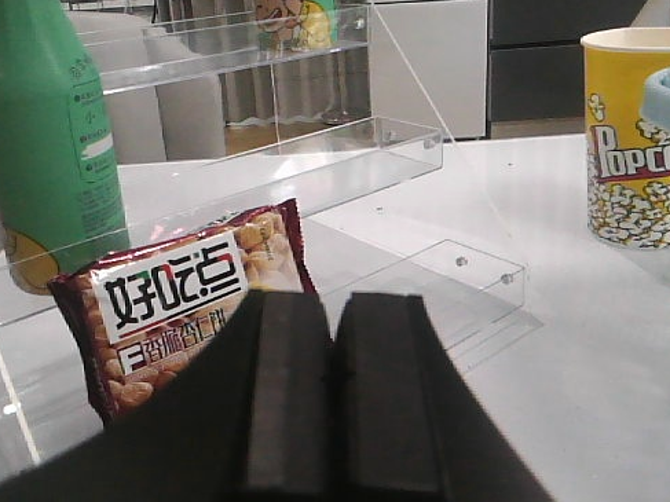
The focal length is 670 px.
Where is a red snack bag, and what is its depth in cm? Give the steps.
Location: (143, 307)
Opposite edges: (78, 348), (304, 269)
Size in the image = sqrt((304 - 78)^2 + (348 - 269)^2) = 239 px
Real size: about 13.1 cm
Depth = focal length * real size / size in the image = 670 * 13.1 / 239 = 36.7 cm
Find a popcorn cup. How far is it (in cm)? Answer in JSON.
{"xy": [632, 154], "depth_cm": 56.1}
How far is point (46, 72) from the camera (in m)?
0.336
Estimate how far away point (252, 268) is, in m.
0.380
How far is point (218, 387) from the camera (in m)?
0.086
